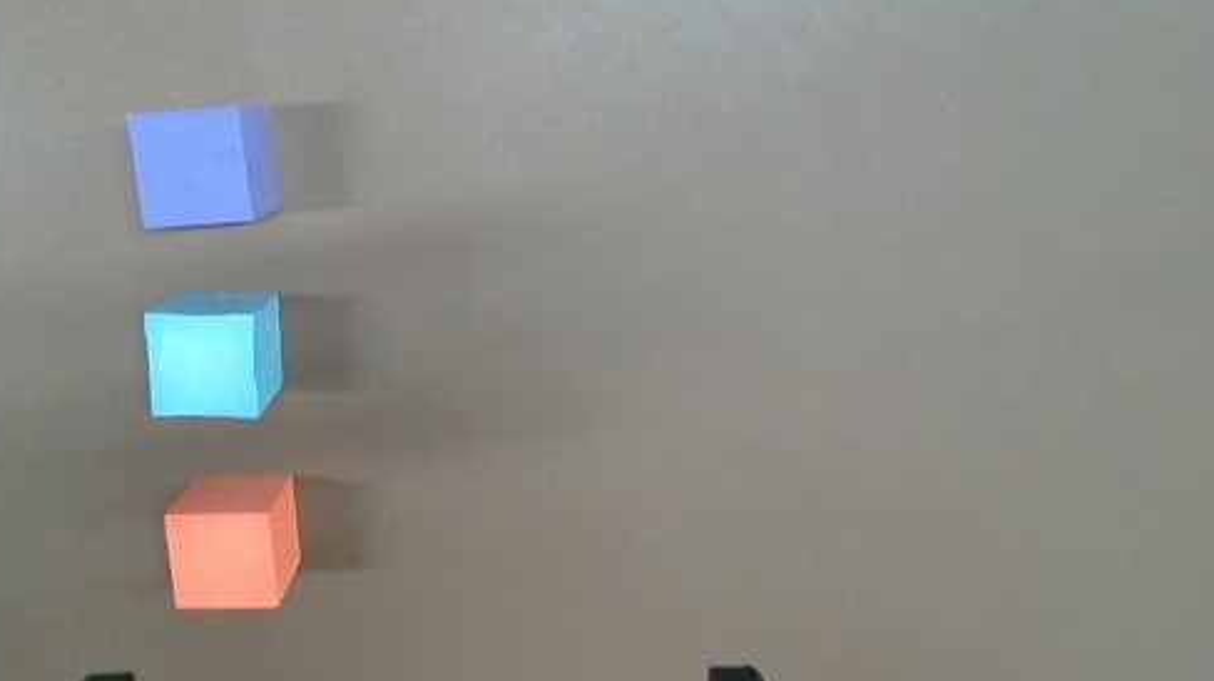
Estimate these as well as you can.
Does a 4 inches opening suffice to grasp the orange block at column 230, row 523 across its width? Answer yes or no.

yes

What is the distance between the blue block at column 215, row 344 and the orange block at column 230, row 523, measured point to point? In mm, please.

109

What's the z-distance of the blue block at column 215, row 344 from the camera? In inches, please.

20.6

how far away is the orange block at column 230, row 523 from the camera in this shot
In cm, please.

55.5

